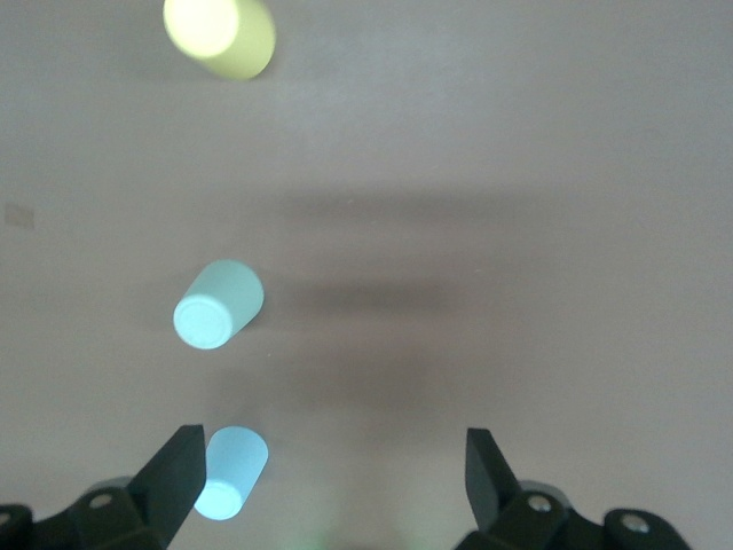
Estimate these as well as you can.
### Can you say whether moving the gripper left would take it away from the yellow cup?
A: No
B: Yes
A: No

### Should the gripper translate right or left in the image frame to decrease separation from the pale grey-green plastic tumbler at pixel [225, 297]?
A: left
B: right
A: left

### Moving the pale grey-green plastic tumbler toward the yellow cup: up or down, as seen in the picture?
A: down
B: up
B: up

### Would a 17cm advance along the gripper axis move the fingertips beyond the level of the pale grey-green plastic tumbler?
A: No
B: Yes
A: No

